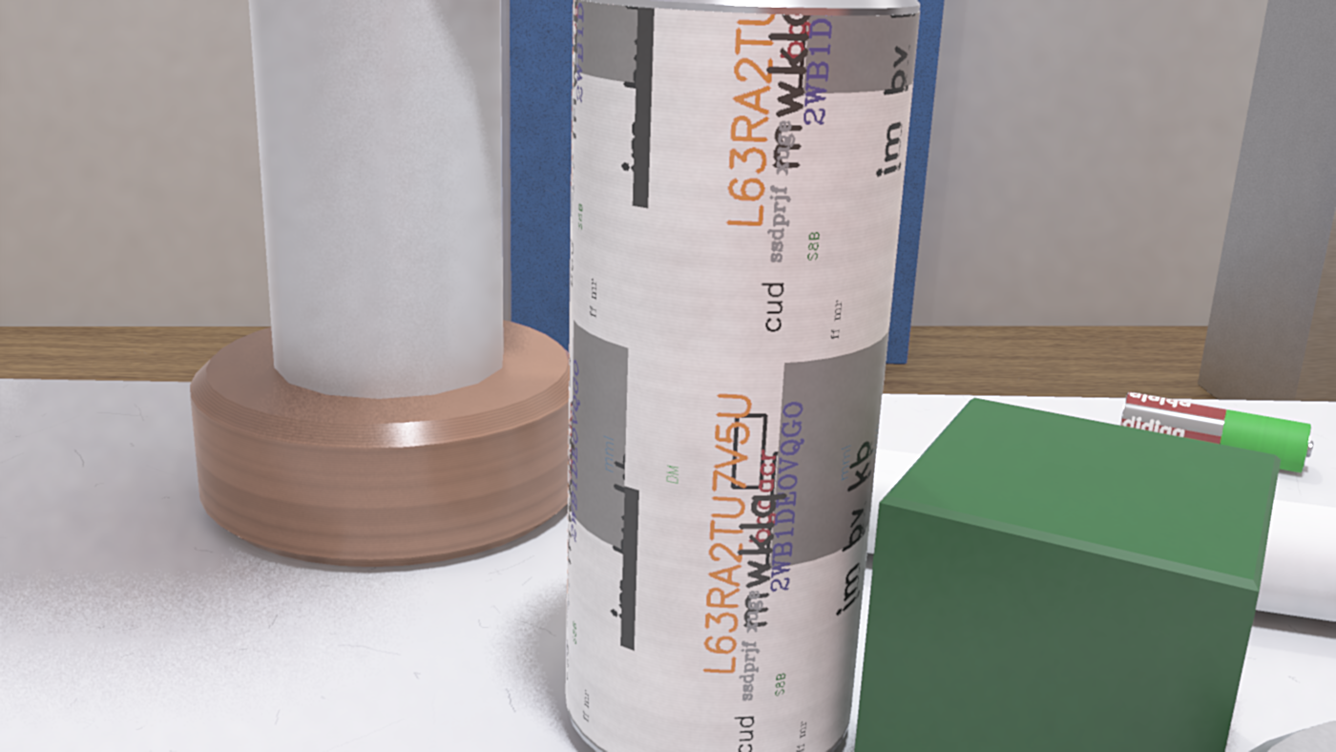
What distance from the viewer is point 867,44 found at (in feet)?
0.585

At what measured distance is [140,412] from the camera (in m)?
0.374

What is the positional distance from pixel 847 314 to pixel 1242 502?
0.239ft

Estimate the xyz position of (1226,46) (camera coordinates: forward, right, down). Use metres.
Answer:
(2.555, 1.122, -0.662)

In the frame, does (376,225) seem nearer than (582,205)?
No

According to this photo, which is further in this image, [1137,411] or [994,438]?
[1137,411]

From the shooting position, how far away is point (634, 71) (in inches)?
7.08

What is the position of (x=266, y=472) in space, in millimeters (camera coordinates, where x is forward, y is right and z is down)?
(282, -89, 21)

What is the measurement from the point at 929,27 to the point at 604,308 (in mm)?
2162

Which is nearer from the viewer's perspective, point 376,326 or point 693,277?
point 693,277

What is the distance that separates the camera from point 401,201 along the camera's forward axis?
0.280 metres

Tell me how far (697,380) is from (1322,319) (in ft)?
6.828

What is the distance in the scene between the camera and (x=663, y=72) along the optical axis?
177mm

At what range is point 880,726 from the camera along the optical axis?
0.701 feet

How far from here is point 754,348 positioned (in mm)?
188

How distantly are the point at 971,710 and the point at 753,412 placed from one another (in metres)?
0.062

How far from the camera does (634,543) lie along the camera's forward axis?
20.3 cm
